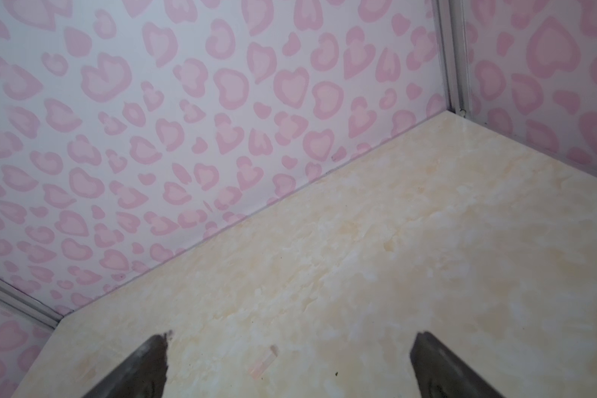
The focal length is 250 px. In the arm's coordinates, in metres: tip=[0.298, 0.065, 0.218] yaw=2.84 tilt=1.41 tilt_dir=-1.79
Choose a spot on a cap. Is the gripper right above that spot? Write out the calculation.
Cap: pixel (262, 362)
Going straight down, the gripper lands: below the image
Gap right in the image ≈ -0.151 m
Gap up in the image ≈ 0.105 m
Image right, in the arm's axes = (cos(yaw), sin(yaw)) = (cos(2.84), sin(2.84)) = (-0.955, 0.297)
Image up, in the arm's axes = (-sin(yaw), cos(yaw)) = (-0.297, -0.955)
Move = gap right × image right + gap up × image up = -0.151 × (-0.955, 0.297) + 0.105 × (-0.297, -0.955) = (0.113, -0.145) m
Goal = tip + move = (0.298, 0.065) + (0.113, -0.145) = (0.411, -0.080) m
Distance to move = √(0.113² + (-0.145)²) = 0.184 m
Lined up (within 0.02 m)? 0.184 ≥ 0.02, so no
